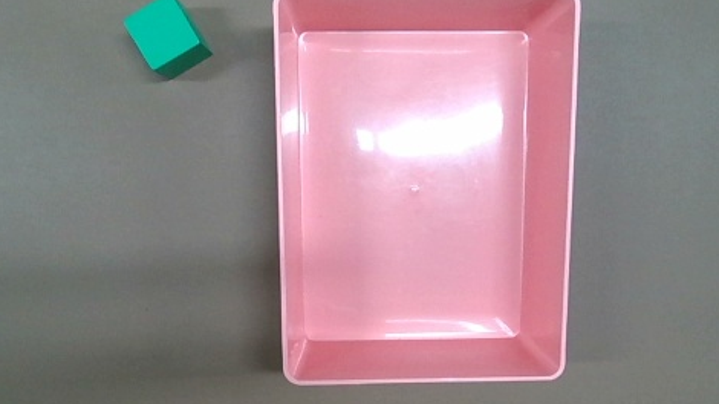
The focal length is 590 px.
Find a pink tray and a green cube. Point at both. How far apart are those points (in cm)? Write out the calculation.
Pink tray: pixel (427, 98), depth ≈ 55.9 cm
Green cube: pixel (172, 43), depth ≈ 50.0 cm
Gap in the image plane ≈ 22.5 cm
Depth gap = 55.9 − 50.0 = 5.9 cm
Straight-line distance = √(gap in the image plane² + depth gap²) = √(22.5² + 5.9²) = 23.3 cm
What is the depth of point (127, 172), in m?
0.566
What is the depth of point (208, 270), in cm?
58.2
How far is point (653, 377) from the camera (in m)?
0.609
